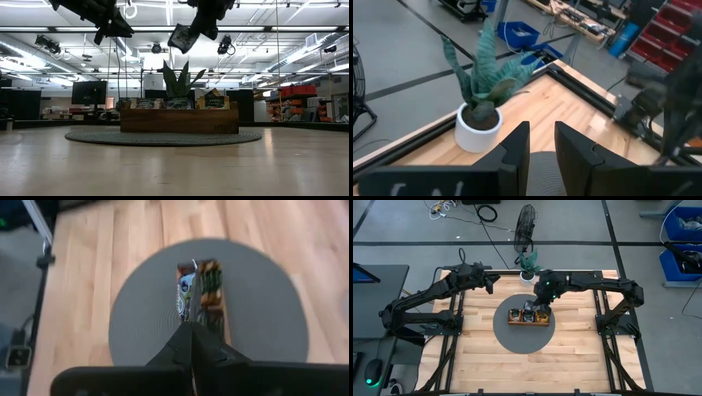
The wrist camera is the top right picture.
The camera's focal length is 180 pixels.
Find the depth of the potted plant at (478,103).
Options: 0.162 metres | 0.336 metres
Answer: 0.336 metres
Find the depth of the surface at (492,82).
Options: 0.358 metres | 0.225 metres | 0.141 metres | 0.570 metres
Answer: 0.358 metres
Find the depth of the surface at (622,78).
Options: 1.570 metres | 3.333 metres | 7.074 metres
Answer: 3.333 metres
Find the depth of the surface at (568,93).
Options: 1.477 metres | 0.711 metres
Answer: 0.711 metres
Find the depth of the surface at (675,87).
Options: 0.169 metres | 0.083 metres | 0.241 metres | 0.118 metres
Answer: 0.241 metres
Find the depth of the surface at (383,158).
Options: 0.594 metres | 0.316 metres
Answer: 0.316 metres
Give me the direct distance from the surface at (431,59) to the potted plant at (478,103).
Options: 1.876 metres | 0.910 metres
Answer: 1.876 metres
